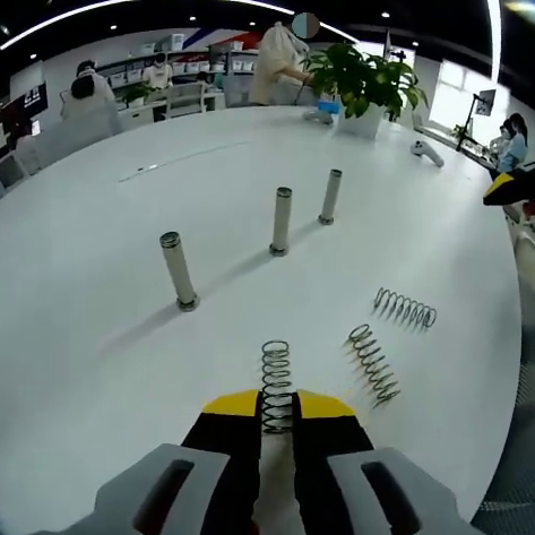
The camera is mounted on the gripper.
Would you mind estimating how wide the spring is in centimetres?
1.7 cm.
